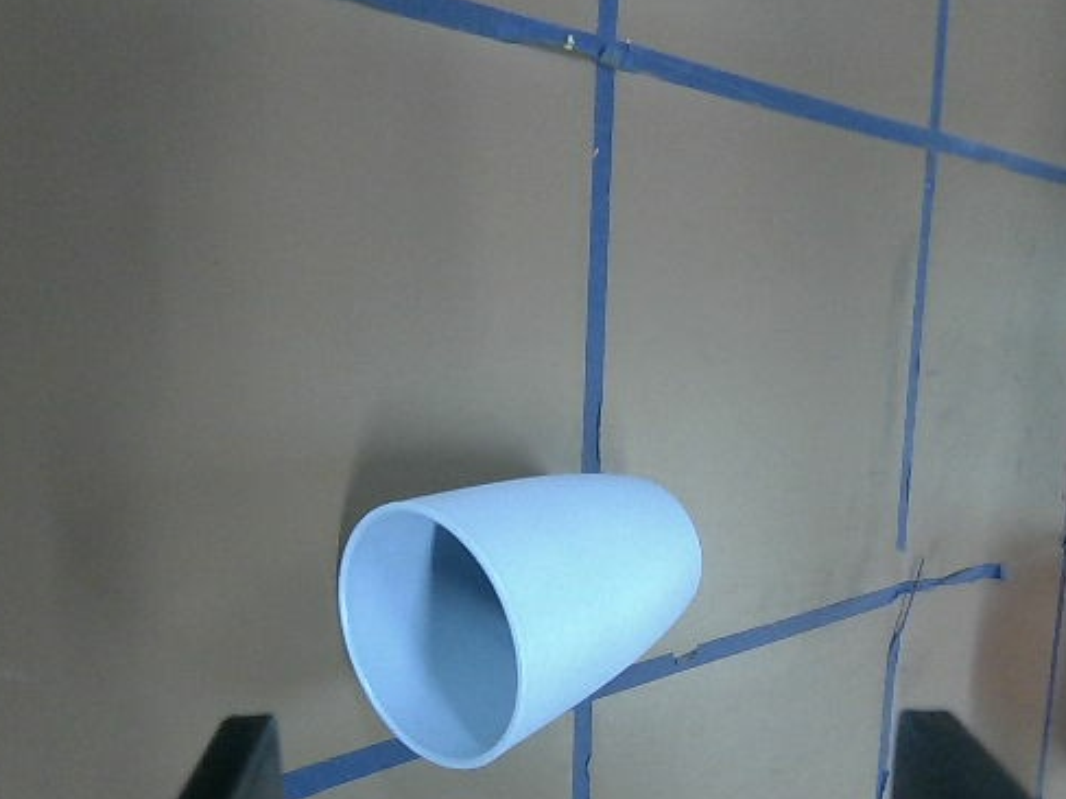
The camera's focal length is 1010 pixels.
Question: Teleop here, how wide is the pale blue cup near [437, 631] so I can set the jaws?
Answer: About 6.9 cm.

